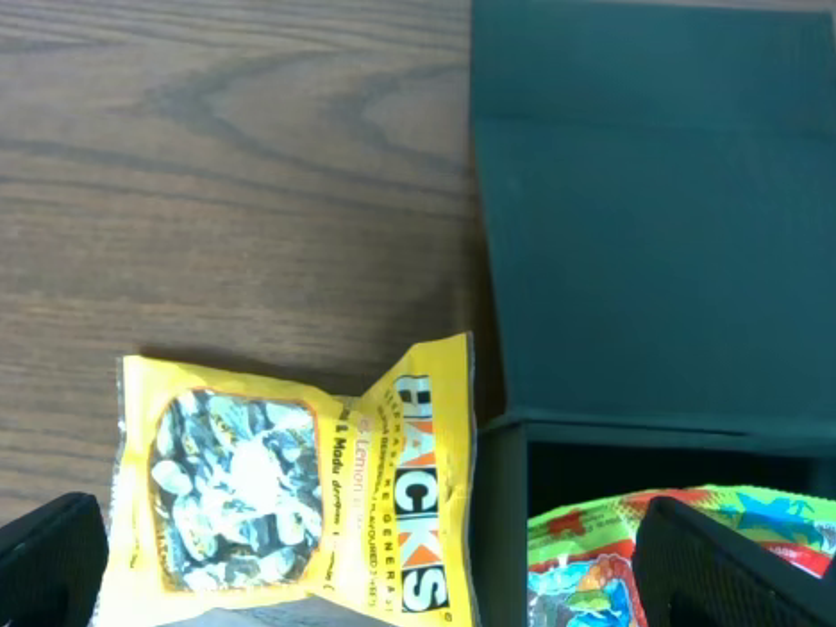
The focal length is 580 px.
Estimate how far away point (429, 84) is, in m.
0.312
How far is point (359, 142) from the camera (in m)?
0.303
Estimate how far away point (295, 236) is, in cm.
29.0
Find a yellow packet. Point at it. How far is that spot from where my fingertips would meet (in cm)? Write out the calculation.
Where the fingertips would meet: at (360, 527), depth ≈ 9.5 cm
Yellow packet: at (292, 490), depth ≈ 22.7 cm
Ahead = object depth − fingertip depth = 22.7 − 9.5 = 13.2 cm
Right of the fingertips ≈ -2.8 cm
Down from the fingertips ≈ 3.2 cm
Straight-line distance = √(ahead² + right² + down²) = √(13.2² + (-2.8)² + 3.2²) = 13.9 cm
